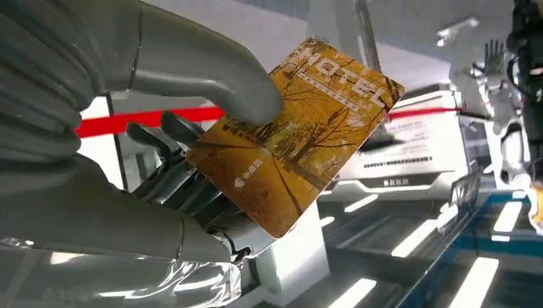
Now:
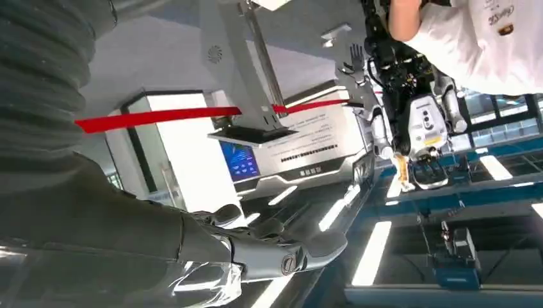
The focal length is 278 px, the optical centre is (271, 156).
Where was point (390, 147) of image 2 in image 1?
[527, 174]
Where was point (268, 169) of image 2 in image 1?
[349, 172]
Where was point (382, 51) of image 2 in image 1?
[535, 49]
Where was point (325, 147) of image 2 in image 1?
[417, 159]
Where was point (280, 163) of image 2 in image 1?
[362, 168]
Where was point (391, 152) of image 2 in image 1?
[528, 181]
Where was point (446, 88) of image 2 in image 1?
out of view
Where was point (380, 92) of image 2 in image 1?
[522, 102]
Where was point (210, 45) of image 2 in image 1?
[317, 37]
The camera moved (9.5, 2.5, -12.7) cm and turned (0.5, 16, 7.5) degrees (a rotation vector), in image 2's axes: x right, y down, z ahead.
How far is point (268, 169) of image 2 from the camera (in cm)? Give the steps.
Same point in image 1: (349, 172)
Lens distortion: small
Without the rotation = (349, 172) rotated by (-0.5, -16, -7.5) degrees = (271, 169)
Parallax in x = 271 - 268 = 3 px, too small to triangulate
Depth by eye: about 913.3 cm
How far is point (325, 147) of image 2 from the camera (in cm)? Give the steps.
Same point in image 1: (417, 159)
Lens distortion: small
Without the rotation = (417, 159) rotated by (-0.5, -16, -7.5) degrees = (328, 149)
Parallax in x = 328 - 325 = 3 px, too small to triangulate
Depth by eye: about 822.1 cm
